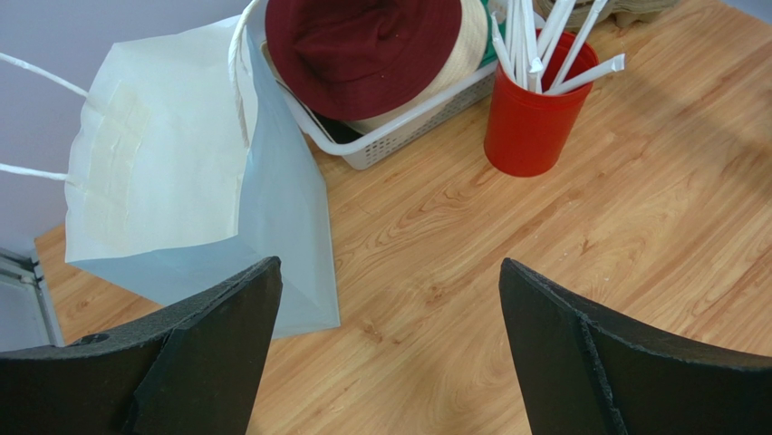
Please find the distance between the bag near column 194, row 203 and the gripper's fingertips. (in meters) Approximately 0.346 m.
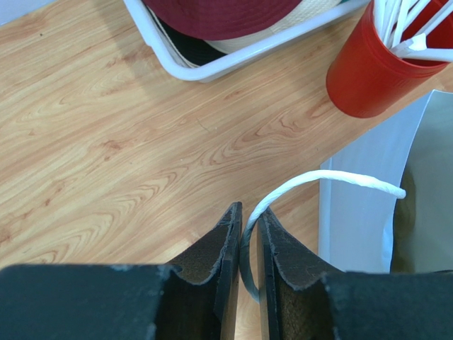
Please find the distance between the cup and the gripper's fingertips. (in meters) Approximately 0.272 m.
